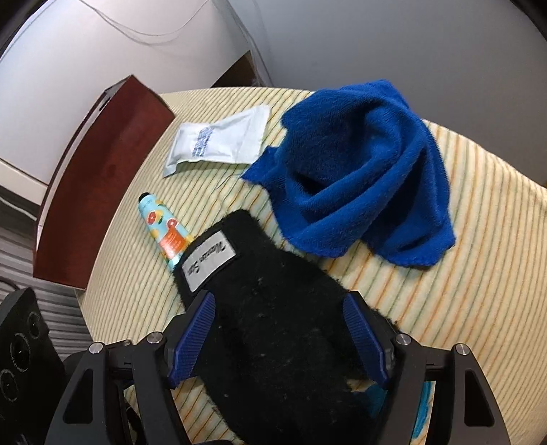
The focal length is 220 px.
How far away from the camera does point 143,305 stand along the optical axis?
0.603ft

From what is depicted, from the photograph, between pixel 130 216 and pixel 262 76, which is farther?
pixel 262 76

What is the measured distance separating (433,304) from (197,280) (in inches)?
5.97

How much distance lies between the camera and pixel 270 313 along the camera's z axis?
0.110 meters

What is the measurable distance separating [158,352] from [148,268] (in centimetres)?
15.4

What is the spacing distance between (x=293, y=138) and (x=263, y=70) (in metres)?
0.691

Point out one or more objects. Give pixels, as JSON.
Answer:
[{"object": "striped counter", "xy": [474, 273]}]

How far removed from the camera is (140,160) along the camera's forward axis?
26.8cm

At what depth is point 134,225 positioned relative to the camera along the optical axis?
0.228 metres

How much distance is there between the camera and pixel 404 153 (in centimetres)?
9.0

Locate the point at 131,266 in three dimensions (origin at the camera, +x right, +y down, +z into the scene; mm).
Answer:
(-160, 47, 208)

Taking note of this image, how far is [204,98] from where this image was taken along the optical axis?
0.266 metres

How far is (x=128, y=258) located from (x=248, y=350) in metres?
0.195

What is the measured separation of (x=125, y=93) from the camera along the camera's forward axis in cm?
20.1

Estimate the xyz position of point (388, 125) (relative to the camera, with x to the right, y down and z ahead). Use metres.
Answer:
(0.056, -0.049, 0.091)

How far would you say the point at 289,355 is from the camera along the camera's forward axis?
9.4 centimetres

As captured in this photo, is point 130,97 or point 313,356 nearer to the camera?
point 313,356

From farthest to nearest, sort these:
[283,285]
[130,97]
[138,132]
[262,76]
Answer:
[262,76], [138,132], [130,97], [283,285]
